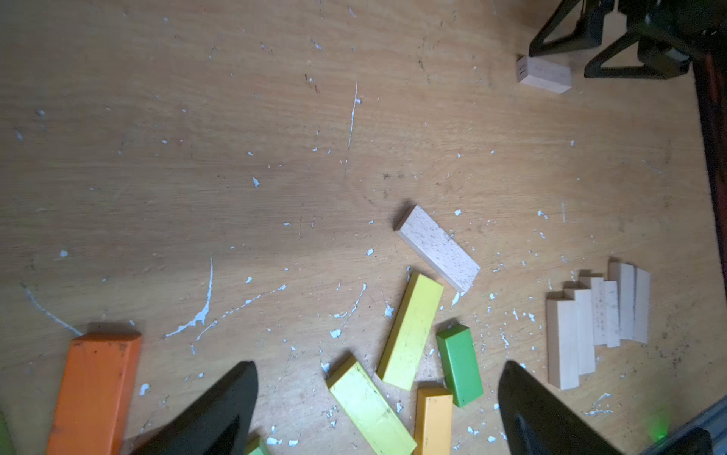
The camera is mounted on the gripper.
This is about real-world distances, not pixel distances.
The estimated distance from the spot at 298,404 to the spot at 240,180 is 16.9 cm.
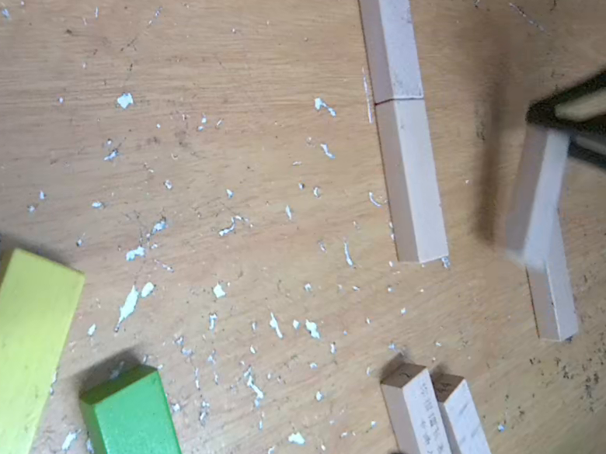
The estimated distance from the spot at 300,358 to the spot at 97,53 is 17.0 cm.
